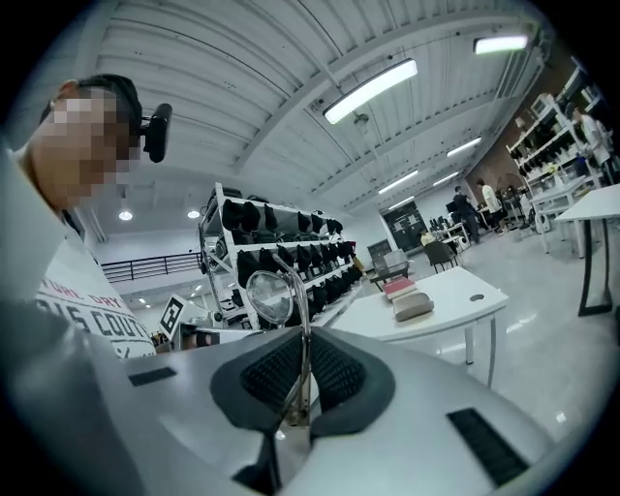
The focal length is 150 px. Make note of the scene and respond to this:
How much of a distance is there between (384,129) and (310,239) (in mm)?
2425

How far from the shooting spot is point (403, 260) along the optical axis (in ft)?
9.025

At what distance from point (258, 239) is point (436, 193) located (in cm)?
591.9

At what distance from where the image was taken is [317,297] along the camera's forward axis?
4.251ft

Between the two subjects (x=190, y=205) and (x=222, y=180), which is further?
(x=190, y=205)

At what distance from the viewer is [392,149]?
232.9 cm

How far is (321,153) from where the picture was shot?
2.260 meters

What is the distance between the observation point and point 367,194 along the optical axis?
449.4 centimetres

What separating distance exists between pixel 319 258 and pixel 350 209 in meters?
3.857

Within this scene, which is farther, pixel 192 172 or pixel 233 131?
pixel 192 172

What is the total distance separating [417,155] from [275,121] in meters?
3.867

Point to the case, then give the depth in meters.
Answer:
(414, 306), 0.489 meters

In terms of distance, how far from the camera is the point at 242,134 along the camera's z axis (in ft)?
4.618

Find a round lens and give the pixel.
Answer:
[269, 296]

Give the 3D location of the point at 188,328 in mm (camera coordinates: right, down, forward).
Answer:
(-190, 119, 174)

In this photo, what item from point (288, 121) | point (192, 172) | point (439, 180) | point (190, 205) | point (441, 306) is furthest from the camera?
point (439, 180)

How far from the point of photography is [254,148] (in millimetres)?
1514

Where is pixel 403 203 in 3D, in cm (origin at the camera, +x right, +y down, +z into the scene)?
(340.1, -177.6, 463.7)

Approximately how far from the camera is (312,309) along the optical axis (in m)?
1.154
